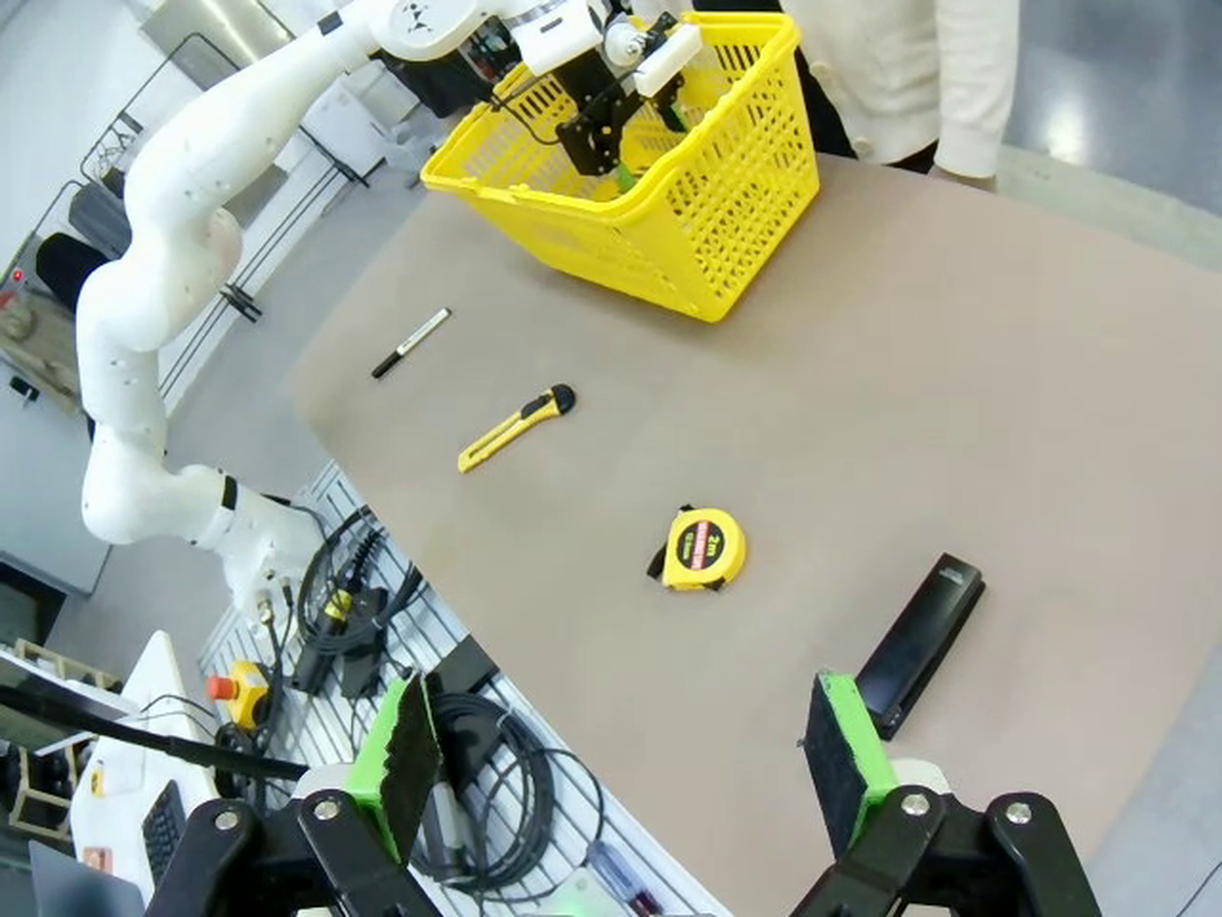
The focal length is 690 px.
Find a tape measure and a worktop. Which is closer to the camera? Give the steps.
Tape measure: at (699, 549), depth ≈ 50.2 cm
Worktop: at (995, 383), depth ≈ 45.6 cm
Comparison: 45.6 < 50.2
Closer: worktop
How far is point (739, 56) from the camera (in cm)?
54.9
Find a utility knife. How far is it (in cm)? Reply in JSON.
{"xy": [516, 426], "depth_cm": 68.6}
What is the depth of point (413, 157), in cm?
341.7
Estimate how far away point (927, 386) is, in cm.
48.5
